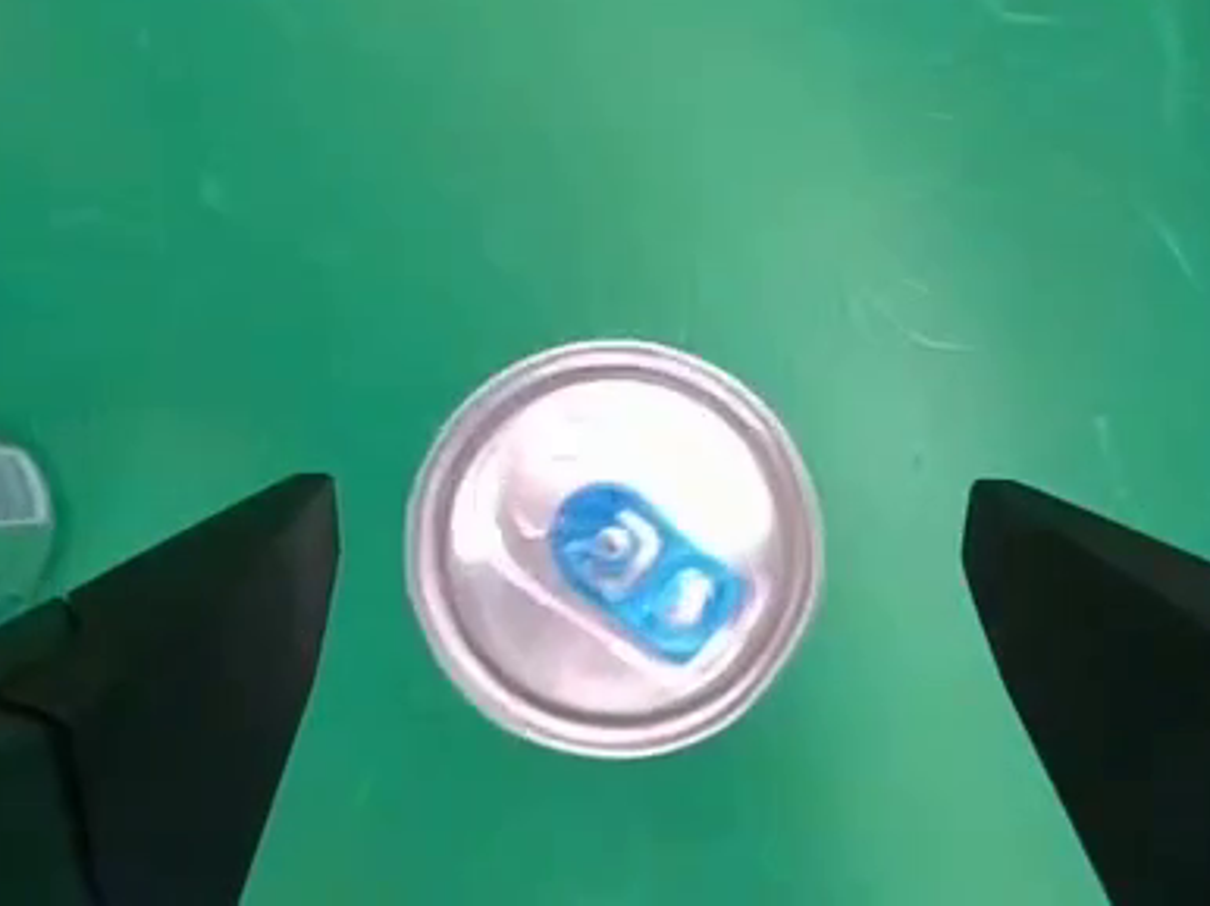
width of the canned beverage at (609, 515)? Use a full sentence. The true width of the canned beverage at (609, 515) is 53 millimetres.
depth from camera for the canned beverage at (609, 515)
Use a full sentence. The camera depth at the canned beverage at (609, 515) is 130 millimetres.
